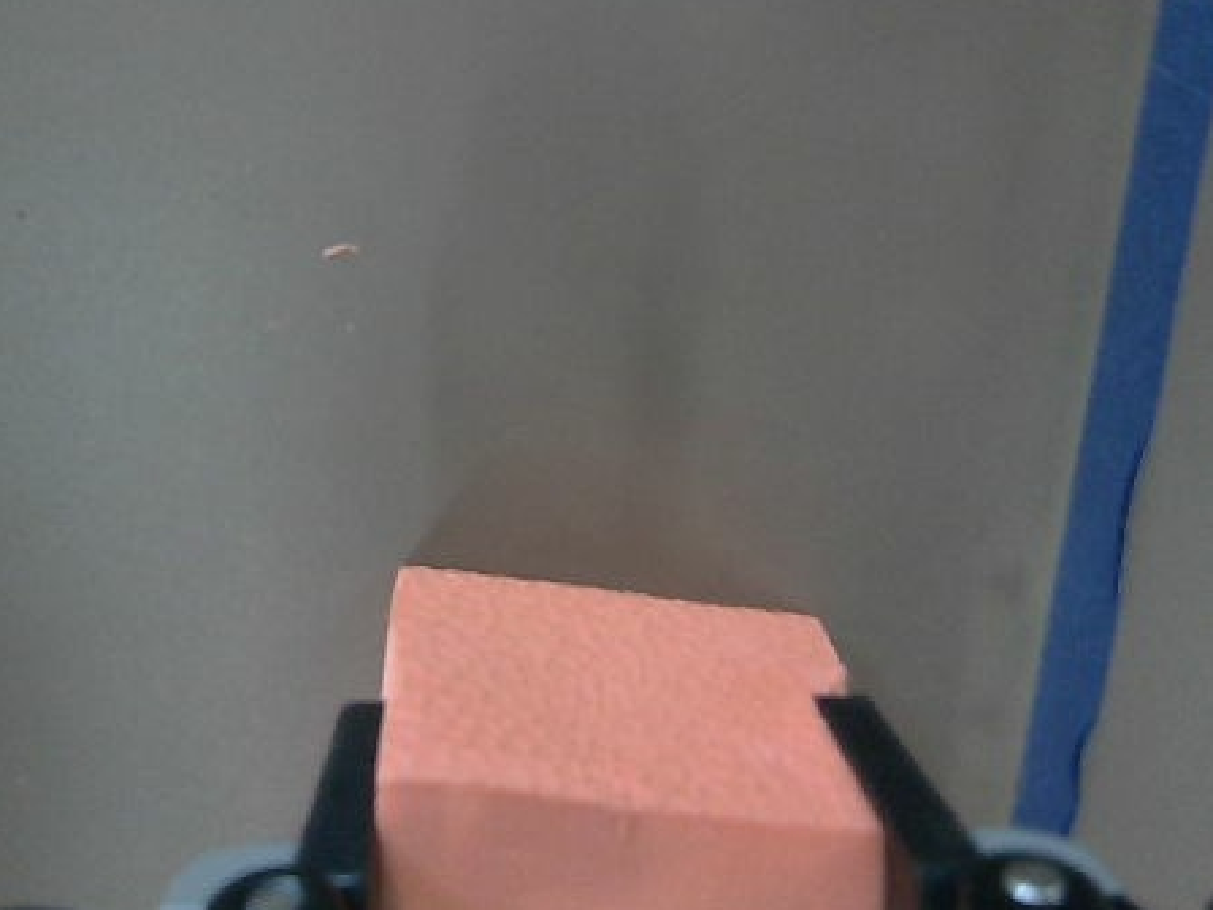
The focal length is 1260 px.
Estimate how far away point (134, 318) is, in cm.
17.7
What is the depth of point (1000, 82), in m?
0.17
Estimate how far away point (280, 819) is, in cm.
18.5
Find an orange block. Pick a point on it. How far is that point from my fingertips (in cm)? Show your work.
Where the fingertips would meet: pixel (605, 768), depth ~ 16.0 cm
Orange block: pixel (610, 778), depth ~ 12.6 cm
Ahead = object depth - fingertip depth = 12.6 - 16.0 = -3.4 cm
Right of the fingertips ~ -0.2 cm
Down from the fingertips ~ -1.1 cm
Distance = sqrt(ahead**2 + right**2 + down**2) = sqrt((-3.4)**2 + (-0.2)**2 + (-1.1)**2) = 3.6 cm
